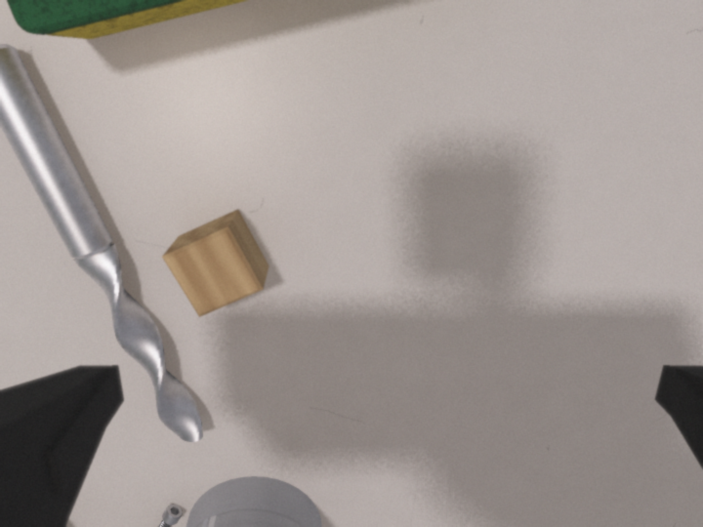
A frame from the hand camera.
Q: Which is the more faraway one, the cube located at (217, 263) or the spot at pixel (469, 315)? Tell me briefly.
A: Looks like the spot at pixel (469, 315).
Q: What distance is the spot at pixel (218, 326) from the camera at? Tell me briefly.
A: The spot at pixel (218, 326) sits about 168 mm away.
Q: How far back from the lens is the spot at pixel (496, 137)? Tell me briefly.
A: Depth: 151 mm.
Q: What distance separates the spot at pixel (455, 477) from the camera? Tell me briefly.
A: Roughly 196 mm from the viewpoint.
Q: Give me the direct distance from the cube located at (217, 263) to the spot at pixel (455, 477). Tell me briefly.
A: ~123 mm
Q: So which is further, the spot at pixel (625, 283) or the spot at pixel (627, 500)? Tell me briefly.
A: It would be the spot at pixel (627, 500).
